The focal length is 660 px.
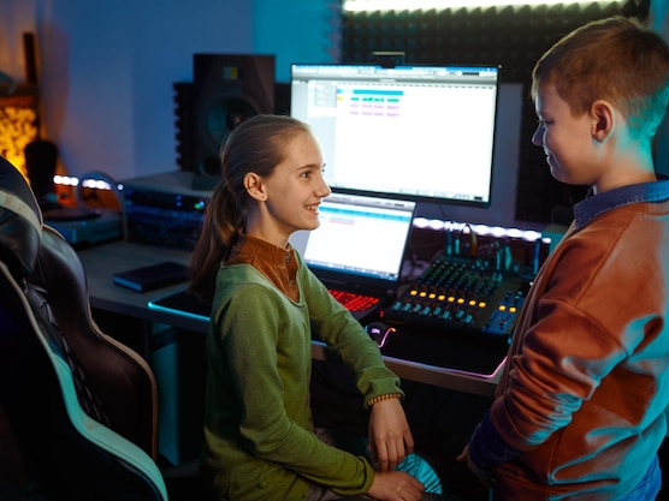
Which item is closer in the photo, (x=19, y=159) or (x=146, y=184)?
(x=146, y=184)

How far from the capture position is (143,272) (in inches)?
73.0

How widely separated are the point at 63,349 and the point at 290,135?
544 mm

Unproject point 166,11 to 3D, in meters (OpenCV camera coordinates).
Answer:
(-0.71, -1.01, 2.82)

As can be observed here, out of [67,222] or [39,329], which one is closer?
[39,329]

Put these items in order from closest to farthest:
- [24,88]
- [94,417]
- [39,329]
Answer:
1. [39,329]
2. [94,417]
3. [24,88]

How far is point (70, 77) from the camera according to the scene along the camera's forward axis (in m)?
3.38

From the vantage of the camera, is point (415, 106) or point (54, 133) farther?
point (54, 133)

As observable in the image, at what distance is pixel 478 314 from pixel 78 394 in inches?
32.4

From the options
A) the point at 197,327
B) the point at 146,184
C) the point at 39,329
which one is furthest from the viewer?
the point at 146,184

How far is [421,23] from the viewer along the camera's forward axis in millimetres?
1994

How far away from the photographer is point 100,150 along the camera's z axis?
3.29m

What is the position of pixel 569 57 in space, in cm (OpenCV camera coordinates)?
(32, -26, 90)

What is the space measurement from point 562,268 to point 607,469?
299 millimetres

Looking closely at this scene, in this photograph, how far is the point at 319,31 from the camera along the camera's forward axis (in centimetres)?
218

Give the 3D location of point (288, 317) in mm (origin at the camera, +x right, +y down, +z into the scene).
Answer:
(-82, 119, 1173)

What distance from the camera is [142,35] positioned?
2944 millimetres

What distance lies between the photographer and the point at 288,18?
88.9 inches

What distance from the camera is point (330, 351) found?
4.63 ft

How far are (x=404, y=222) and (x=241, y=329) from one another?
0.70 metres

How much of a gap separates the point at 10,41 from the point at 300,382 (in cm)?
331

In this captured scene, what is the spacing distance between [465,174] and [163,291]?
0.85m

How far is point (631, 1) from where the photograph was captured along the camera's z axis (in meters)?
1.69
